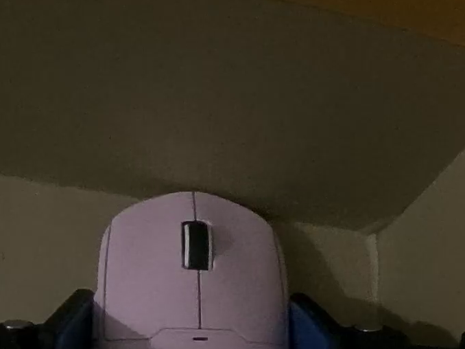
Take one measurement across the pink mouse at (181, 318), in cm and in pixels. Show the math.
Physical size ≈ 4.6 cm
Edge pixels: (95, 316), (287, 321)
Apparent size = sqrt((287 - 95)^2 + (321 - 316)^2) = 192 px
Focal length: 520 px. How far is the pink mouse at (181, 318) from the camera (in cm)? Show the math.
Distance = focal length * physical size / apparent size = 520 * 4.6 / 192 = 12.5 cm
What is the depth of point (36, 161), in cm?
16.5
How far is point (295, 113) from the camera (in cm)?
12.7
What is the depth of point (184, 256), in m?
0.12
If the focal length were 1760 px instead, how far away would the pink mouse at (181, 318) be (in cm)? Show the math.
Distance = focal length * physical size / apparent size = 1760 * 4.6 / 192 = 42.2 cm
